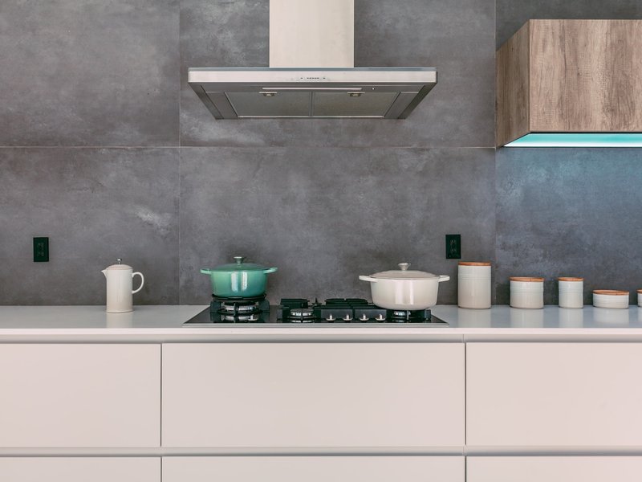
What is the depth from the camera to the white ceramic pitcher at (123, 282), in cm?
200.6
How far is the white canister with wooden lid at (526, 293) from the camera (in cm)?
213.3
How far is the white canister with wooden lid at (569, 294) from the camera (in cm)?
216.6
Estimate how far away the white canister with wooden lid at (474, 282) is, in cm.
213.9
